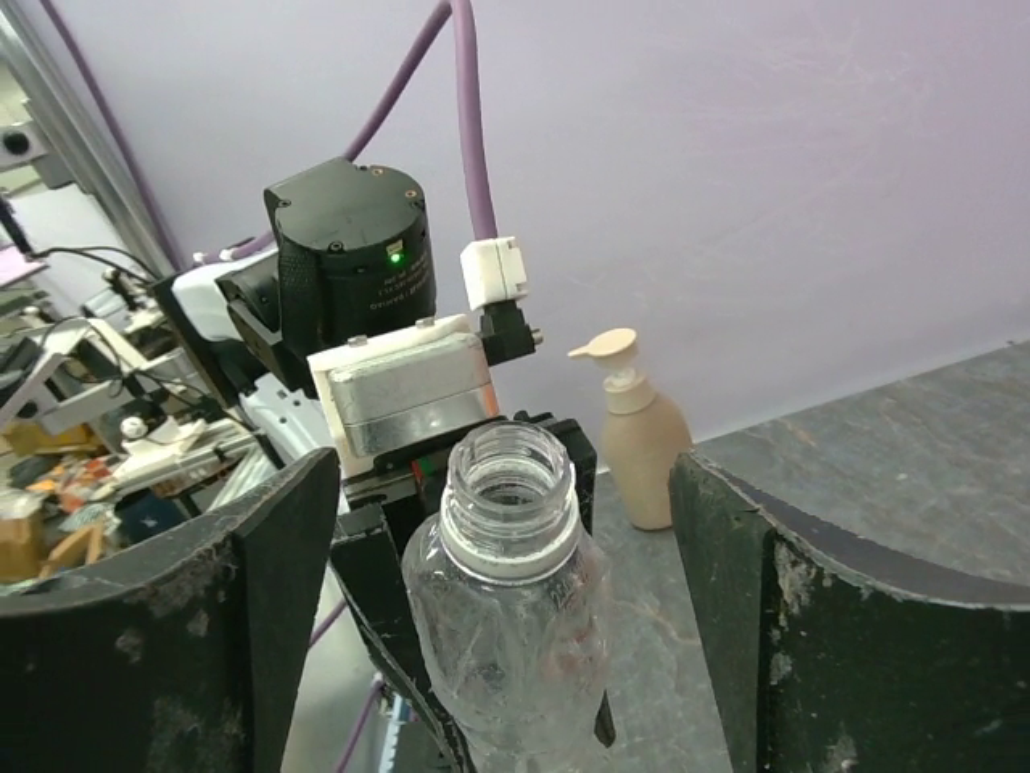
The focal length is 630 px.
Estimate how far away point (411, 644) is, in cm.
21.7
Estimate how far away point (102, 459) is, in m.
3.864
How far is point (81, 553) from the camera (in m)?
2.394
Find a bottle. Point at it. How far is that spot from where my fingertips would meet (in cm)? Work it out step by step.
Where the fingertips would meet: at (503, 463), depth ~ 14.9 cm
Bottle: at (506, 572), depth ~ 13.3 cm
Forward = object depth - fingertip depth = 13.3 - 14.9 = -1.6 cm
Right of the fingertips ~ 0.1 cm
Down from the fingertips ~ 2.1 cm
Straight-line distance = sqrt(forward**2 + right**2 + down**2) = sqrt((-1.6)**2 + 0.1**2 + 2.1**2) = 2.6 cm
